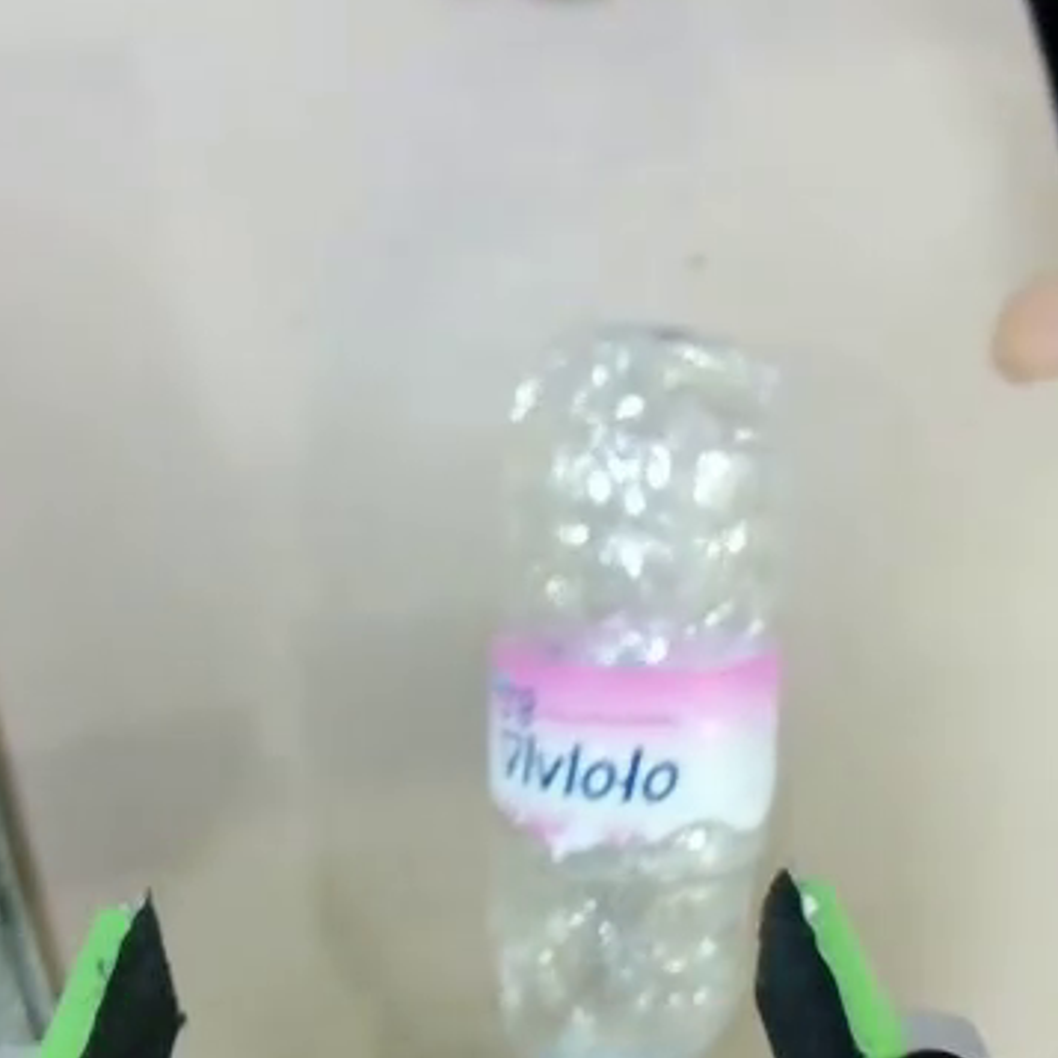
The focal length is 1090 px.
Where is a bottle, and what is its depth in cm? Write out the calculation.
Location: (635, 656)
Opposite edges: (490, 760), (774, 760)
Span in the image = 774 − 490 = 284 px
True span ≈ 5.1 cm
Depth = focal length × true span / span in the image = 1090 × 5.1 / 284 = 19.6 cm
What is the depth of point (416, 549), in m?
0.231
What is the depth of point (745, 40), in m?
0.208
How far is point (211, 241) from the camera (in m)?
0.226
